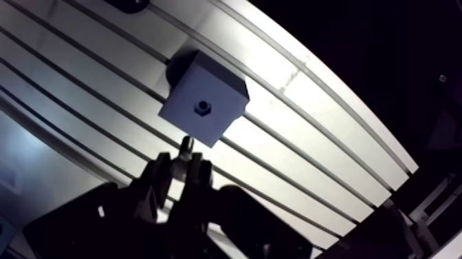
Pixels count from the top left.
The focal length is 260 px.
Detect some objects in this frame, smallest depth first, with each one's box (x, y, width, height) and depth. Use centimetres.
gray square block: [159, 52, 91, 95]; 28.0 cm
metal hex nut: [195, 101, 17, 15]; 29.5 cm

